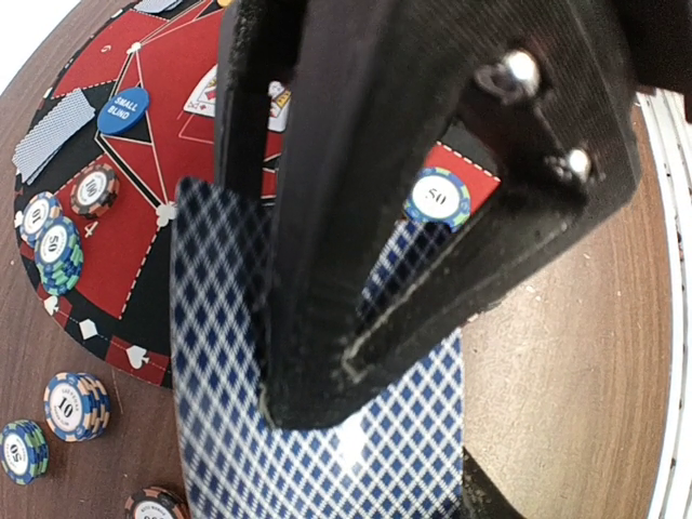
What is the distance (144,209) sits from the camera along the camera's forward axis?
0.205 meters

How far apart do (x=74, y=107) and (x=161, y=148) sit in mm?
130

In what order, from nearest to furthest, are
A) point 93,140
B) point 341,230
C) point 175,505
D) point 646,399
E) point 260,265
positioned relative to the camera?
point 341,230 < point 260,265 < point 175,505 < point 646,399 < point 93,140

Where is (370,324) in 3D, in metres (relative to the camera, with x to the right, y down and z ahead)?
(0.002, 0.009, 0.062)

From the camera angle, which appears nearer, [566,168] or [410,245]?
[566,168]

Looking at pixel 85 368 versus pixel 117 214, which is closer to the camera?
pixel 85 368

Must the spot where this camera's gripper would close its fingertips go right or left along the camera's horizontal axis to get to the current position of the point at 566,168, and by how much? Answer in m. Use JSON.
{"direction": "right", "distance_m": 0.030}

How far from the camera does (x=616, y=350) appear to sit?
0.600 feet

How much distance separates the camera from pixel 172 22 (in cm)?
27.0

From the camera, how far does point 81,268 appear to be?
191 millimetres

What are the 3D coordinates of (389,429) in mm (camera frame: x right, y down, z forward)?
(6, 29, 62)

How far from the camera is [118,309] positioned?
0.606ft

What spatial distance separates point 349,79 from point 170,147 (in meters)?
0.238

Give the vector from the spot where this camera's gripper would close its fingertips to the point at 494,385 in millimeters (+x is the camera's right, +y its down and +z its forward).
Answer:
(73, 8, 85)

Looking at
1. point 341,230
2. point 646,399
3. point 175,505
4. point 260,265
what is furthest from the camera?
point 646,399

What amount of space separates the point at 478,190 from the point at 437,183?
0.101ft

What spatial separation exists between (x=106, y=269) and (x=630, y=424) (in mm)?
342

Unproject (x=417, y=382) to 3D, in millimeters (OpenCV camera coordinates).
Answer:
(12, 21, 65)

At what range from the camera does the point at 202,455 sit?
4.8 cm

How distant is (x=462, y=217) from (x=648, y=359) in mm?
159

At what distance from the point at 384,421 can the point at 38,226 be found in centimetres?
27.1

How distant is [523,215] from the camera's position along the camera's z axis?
5.7 cm

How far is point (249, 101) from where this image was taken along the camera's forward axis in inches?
2.76

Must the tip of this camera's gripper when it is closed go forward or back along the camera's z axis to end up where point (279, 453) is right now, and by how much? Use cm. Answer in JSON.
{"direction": "back", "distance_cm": 3.8}

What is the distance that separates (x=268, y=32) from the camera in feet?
0.214

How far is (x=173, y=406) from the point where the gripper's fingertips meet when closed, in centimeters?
13.1
